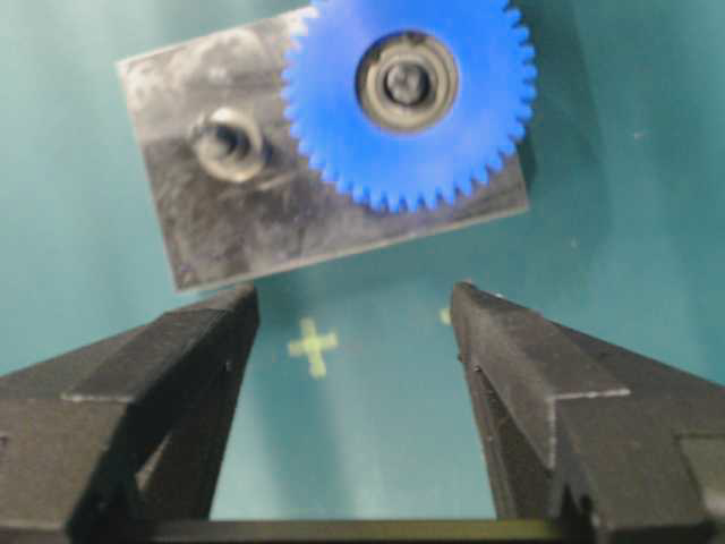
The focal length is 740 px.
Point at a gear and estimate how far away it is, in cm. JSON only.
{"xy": [409, 95], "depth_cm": 24.8}
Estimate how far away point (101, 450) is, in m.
0.079
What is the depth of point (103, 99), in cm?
33.5
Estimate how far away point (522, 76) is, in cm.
24.0
